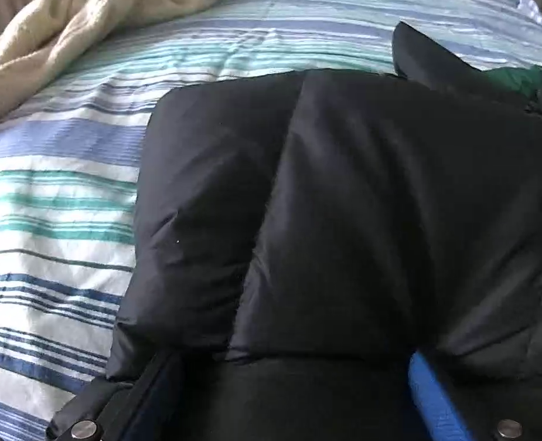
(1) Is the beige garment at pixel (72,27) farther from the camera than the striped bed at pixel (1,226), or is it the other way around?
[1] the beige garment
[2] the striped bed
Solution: 1
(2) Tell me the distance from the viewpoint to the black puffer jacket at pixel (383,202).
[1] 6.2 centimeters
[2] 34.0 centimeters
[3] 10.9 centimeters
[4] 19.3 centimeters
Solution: 3
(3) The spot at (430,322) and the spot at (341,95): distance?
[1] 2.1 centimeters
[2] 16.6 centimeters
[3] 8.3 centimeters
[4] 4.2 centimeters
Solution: 3
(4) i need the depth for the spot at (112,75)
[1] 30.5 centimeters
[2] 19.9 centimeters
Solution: 1
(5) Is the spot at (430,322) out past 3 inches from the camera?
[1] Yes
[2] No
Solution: 1
